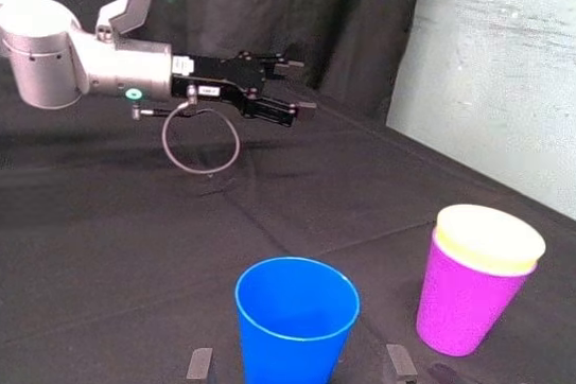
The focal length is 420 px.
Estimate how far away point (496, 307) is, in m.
0.259
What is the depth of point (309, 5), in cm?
82.0
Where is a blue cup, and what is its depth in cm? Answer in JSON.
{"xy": [297, 304], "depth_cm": 25.5}
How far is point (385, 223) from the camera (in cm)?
44.1
